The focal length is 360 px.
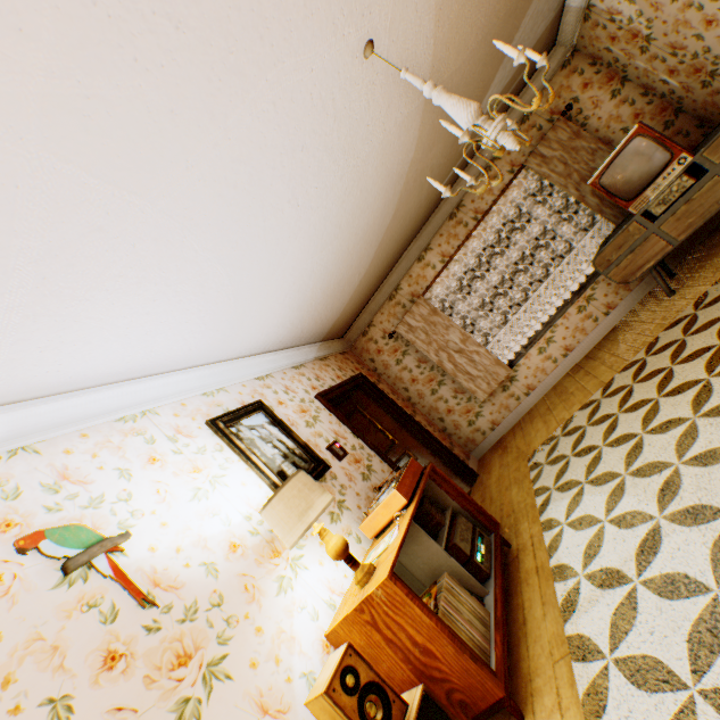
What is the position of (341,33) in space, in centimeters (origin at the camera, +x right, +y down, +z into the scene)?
(-11, -193, 215)

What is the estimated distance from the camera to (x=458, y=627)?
213cm

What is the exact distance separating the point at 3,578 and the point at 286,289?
2851 mm

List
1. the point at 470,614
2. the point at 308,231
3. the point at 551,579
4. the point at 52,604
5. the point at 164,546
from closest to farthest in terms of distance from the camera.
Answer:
1. the point at 52,604
2. the point at 164,546
3. the point at 470,614
4. the point at 551,579
5. the point at 308,231

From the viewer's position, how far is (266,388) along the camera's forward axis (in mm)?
4045

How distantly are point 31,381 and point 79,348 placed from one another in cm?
29

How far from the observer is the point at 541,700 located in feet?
6.19

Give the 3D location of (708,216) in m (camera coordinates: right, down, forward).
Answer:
(3.67, -1.51, 3.83)

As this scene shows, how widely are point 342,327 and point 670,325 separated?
4.32m

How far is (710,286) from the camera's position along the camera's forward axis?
12.0ft

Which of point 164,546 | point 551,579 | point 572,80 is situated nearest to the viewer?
point 164,546

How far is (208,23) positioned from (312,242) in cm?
199

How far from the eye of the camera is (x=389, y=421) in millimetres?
5720

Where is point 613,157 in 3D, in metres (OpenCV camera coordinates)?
(2.85, -2.28, 4.09)

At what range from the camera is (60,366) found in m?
2.20

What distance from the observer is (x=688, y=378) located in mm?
2791

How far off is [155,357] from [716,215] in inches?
269

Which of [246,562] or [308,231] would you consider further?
[308,231]

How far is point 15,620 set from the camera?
1515mm

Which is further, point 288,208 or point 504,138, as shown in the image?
point 288,208

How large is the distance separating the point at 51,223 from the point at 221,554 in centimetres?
199

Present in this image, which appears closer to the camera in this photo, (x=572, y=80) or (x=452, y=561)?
(x=452, y=561)

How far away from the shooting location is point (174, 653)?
1.74 metres
